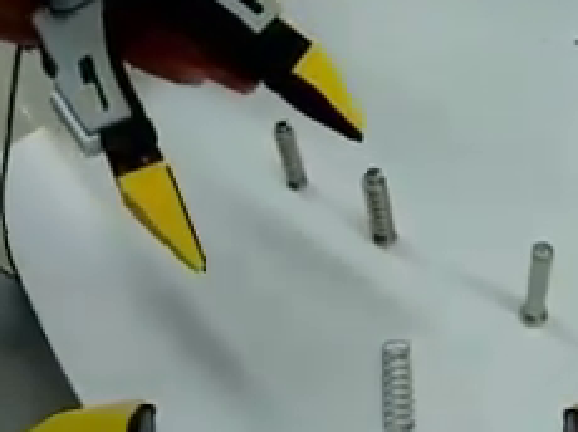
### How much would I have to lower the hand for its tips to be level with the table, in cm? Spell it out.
Thirteen centimetres.

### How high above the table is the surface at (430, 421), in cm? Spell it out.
Zero centimetres.

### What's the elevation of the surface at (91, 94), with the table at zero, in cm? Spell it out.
Eighteen centimetres.

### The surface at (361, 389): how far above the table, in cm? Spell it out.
Zero centimetres.

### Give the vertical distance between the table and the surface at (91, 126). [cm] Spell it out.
Seventeen centimetres.

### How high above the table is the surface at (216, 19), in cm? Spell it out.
Eighteen centimetres.

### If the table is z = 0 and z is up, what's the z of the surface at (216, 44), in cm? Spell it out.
Seventeen centimetres.

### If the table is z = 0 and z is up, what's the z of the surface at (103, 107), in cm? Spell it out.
Seventeen centimetres.

